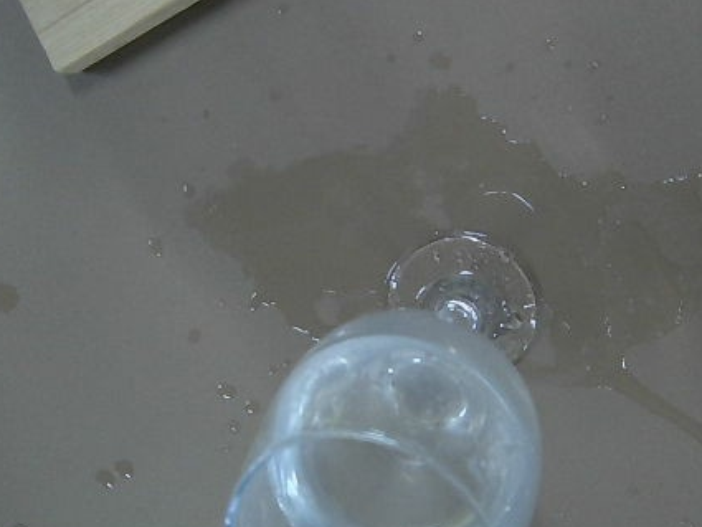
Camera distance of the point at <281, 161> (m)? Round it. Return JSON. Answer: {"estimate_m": 0.36}
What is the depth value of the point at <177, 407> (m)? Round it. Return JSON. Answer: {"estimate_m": 0.40}
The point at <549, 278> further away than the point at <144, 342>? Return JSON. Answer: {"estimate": false}
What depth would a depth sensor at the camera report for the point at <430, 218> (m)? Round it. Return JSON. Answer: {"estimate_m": 0.34}
